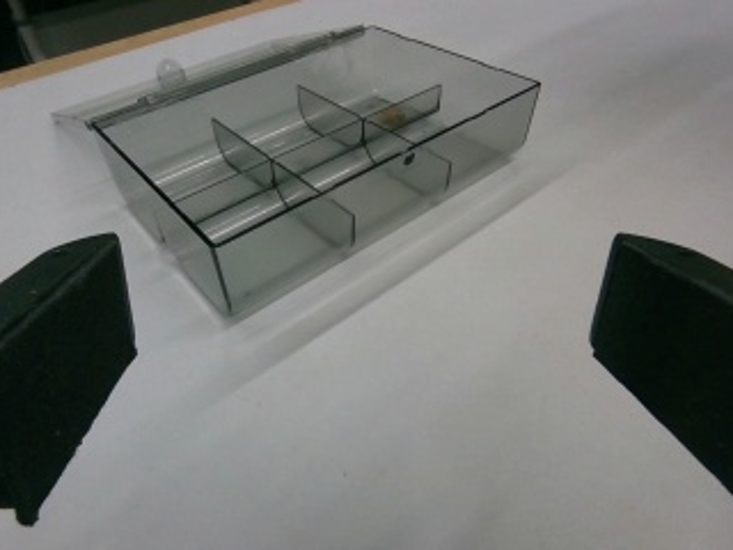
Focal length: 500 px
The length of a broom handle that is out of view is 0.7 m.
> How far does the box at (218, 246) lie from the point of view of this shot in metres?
~0.166 meters.
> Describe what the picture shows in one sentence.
An open, see-through grey plastic box with dividers sits on a white surface, with two dark gripper fingers at the left and right edges.
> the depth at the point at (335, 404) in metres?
~0.174 meters.
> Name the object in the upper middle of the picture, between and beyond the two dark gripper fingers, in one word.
Box
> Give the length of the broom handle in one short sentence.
The broom handle is 0.7 m long.
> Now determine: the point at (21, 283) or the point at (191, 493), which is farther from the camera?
The point at (191, 493).
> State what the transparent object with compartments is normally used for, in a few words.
Storing and sorting small items
